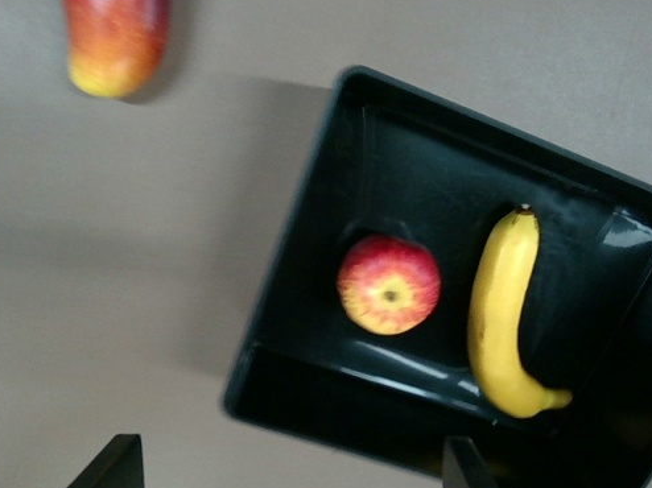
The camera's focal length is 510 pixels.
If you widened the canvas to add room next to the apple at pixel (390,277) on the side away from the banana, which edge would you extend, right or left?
left

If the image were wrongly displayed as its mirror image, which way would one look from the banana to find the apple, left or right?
right

